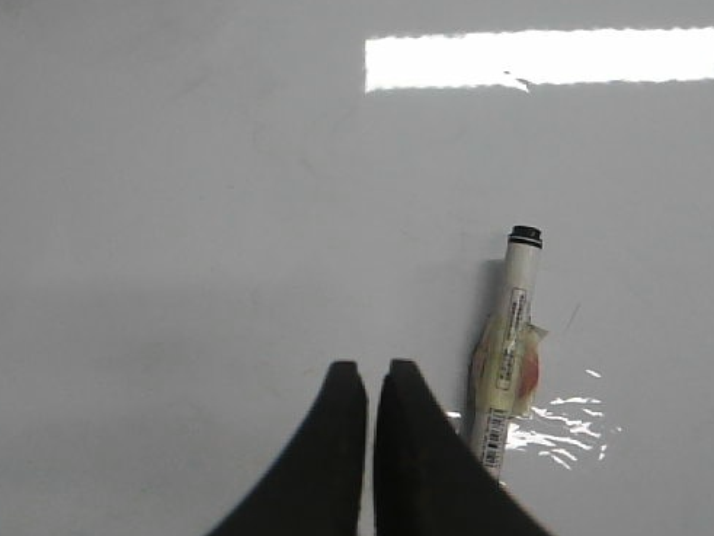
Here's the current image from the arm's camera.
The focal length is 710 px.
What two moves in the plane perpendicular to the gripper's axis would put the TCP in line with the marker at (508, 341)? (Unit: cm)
Right 6.1 centimetres / down 9.2 centimetres.

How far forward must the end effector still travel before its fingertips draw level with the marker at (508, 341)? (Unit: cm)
About 17.4 centimetres.

